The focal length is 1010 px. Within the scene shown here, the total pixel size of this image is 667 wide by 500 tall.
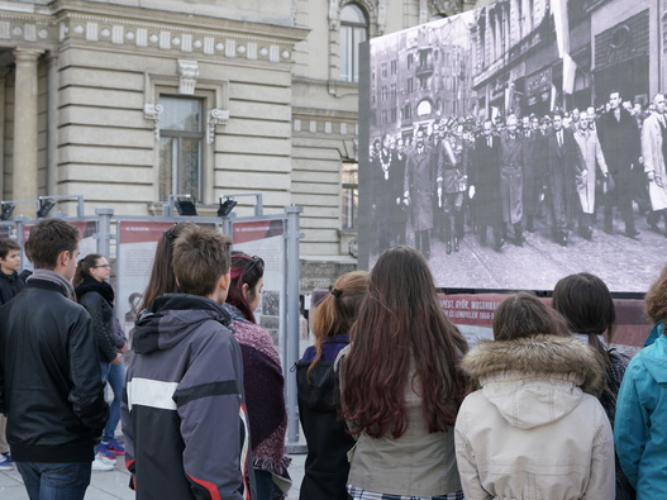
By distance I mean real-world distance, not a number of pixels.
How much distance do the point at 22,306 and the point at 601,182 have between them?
6768 mm

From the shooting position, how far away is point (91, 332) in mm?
5077

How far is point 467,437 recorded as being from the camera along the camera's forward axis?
12.4 ft

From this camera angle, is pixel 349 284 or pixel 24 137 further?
pixel 24 137

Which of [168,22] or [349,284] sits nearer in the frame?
[349,284]

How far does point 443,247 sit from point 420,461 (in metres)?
8.65

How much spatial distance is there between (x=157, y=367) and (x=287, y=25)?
66.0 feet

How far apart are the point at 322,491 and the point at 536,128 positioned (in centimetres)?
742

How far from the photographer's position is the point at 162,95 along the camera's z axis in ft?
73.1

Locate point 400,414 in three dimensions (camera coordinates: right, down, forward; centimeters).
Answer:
(27, 65, 401)

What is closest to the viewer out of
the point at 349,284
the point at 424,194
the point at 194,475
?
the point at 194,475

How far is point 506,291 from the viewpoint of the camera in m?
11.4

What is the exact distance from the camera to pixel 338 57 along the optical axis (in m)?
28.9

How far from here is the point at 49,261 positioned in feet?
17.2

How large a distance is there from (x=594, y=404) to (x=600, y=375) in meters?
0.11

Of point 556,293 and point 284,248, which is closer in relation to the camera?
point 556,293

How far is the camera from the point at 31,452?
493 cm

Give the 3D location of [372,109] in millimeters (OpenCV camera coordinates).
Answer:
(549, -1968, 14153)

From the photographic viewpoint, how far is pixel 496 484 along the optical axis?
12.3 feet

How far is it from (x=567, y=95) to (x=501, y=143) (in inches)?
45.6

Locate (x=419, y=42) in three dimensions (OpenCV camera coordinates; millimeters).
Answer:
(1128, -2722, 13257)

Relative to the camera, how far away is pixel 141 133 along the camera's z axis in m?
21.7

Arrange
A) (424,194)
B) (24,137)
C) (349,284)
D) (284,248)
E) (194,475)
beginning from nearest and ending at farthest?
(194,475)
(349,284)
(284,248)
(424,194)
(24,137)
